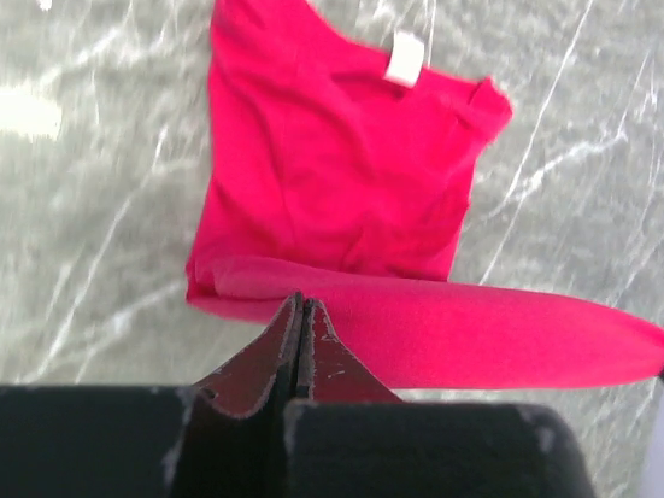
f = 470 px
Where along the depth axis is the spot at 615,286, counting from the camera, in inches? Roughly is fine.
22in
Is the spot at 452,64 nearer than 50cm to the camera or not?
yes
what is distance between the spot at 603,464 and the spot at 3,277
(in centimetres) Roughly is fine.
69cm
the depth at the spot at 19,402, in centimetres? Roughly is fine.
3cm
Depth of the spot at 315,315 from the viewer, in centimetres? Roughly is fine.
13cm
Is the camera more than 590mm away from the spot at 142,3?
no
